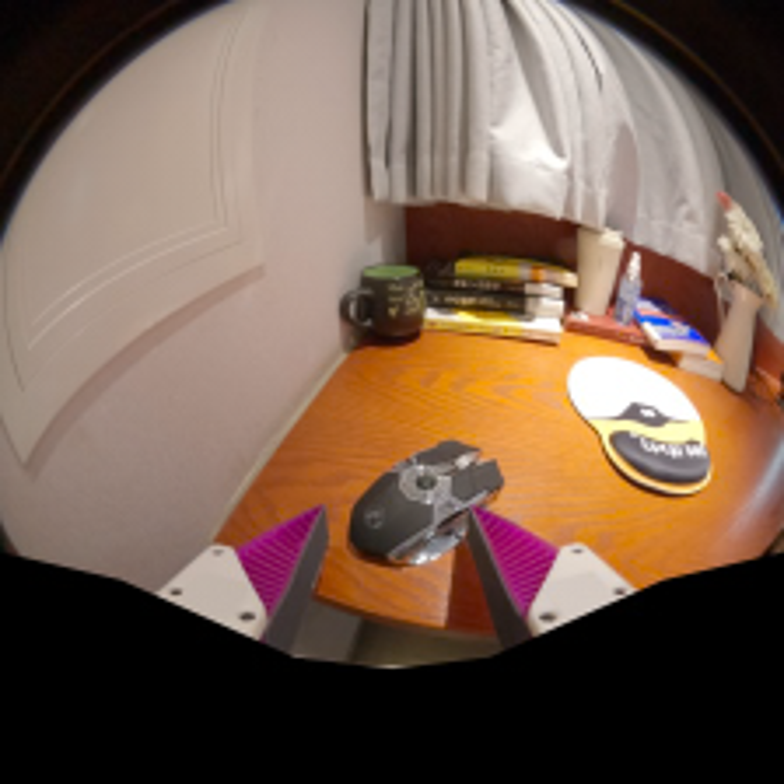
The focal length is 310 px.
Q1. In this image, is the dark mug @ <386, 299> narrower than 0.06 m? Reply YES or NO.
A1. NO

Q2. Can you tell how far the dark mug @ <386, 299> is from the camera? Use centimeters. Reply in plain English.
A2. The dark mug @ <386, 299> has a depth from the camera of 37.9 cm.

